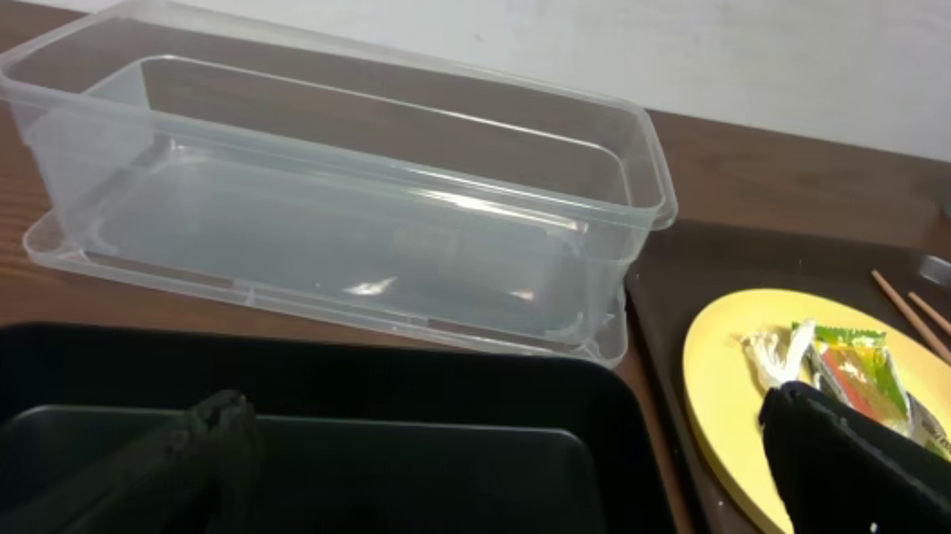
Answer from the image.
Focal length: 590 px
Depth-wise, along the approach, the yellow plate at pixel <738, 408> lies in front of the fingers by one hundred sixty millimetres.
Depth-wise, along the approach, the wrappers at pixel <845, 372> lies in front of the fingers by one hundred eighty-eight millimetres.
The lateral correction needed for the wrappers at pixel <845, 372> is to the right.
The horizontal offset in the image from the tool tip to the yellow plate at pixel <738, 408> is one hundred twenty-three millimetres to the right.
